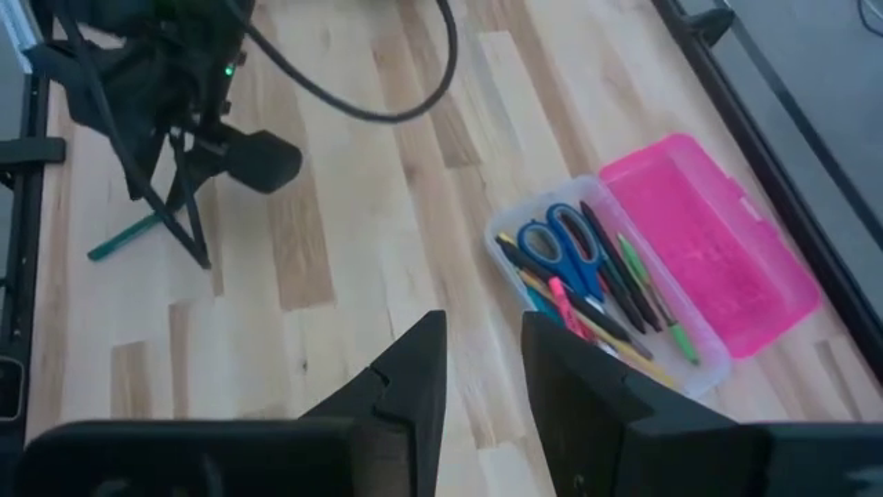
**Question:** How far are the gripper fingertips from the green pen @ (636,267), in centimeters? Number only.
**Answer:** 35.3

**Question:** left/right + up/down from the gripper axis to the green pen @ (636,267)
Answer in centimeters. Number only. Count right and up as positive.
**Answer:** (17.0, -10.5)

